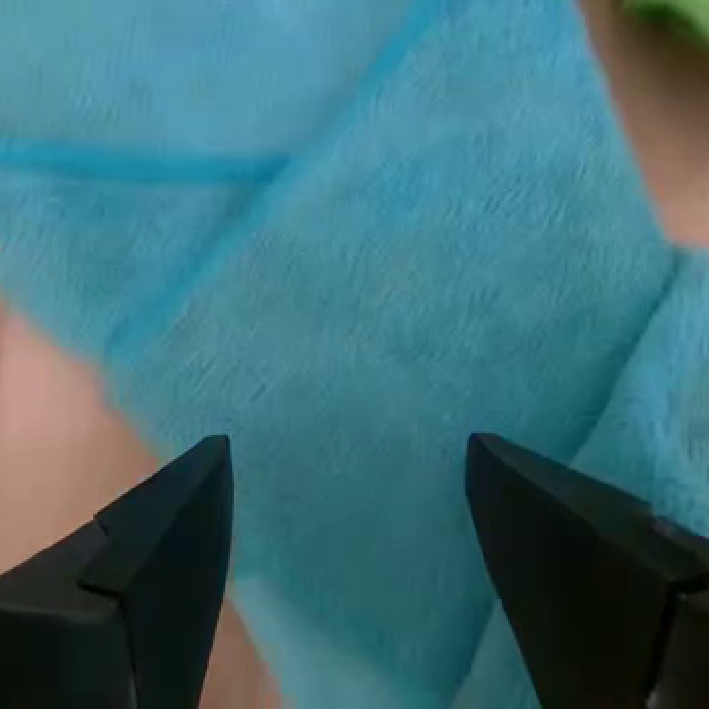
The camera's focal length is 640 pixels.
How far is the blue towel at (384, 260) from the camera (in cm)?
14.5
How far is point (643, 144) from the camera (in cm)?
17.0
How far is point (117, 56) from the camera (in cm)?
13.9
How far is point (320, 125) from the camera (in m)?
0.146
